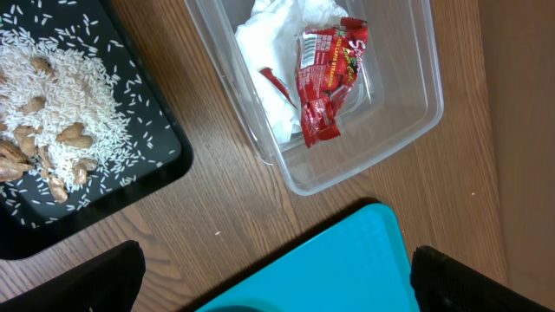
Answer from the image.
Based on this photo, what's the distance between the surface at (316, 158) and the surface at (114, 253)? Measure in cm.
25.4 centimetres
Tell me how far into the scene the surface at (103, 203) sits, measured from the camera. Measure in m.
0.285 metres
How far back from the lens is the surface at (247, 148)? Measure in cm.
33.1 centimetres
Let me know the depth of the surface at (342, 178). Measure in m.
0.266 metres
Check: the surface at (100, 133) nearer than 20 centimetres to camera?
no
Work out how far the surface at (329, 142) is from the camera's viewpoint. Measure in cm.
32.9 centimetres
